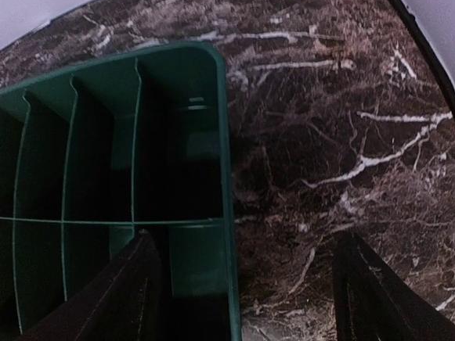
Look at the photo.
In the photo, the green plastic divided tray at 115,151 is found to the left of the gripper.
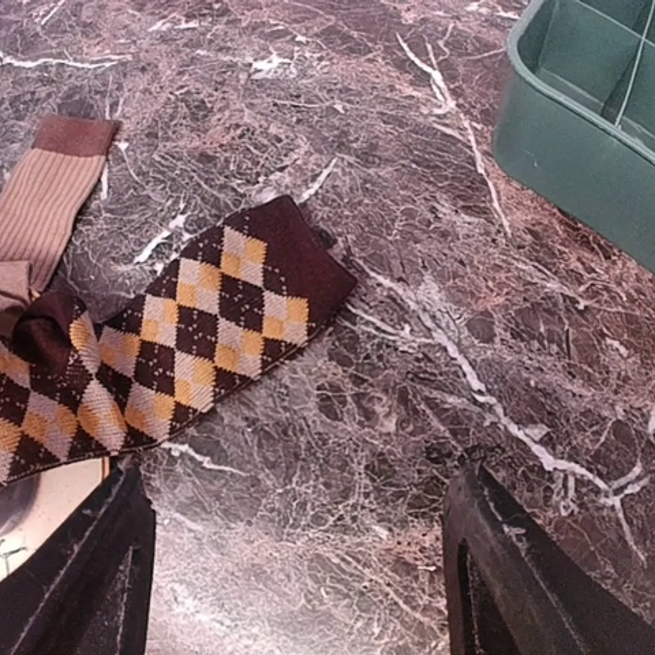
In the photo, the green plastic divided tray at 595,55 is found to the right of the gripper.
